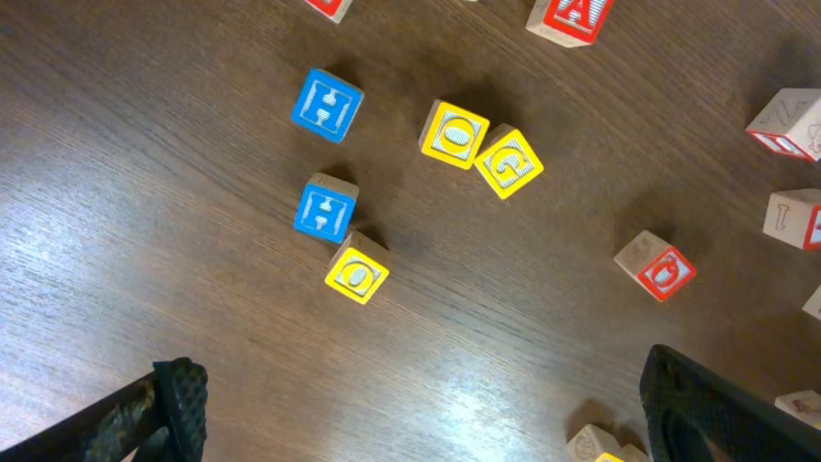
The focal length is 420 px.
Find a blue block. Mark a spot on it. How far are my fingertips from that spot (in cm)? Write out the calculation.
Where the fingertips would meet: pixel (407, 379), depth ≈ 9.5 cm
Blue block: pixel (326, 205), depth ≈ 24.4 cm
Forward = object depth - fingertip depth = 24.4 - 9.5 = 14.9 cm
Right of the fingertips ≈ -4.9 cm
Down from the fingertips ≈ -4.9 cm
Total distance = √(forward² + right² + down²) = √(14.9² + (-4.9)² + (-4.9)²) = 16.4 cm
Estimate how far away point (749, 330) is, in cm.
32.4
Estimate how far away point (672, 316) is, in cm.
31.7
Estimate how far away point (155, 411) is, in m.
0.076
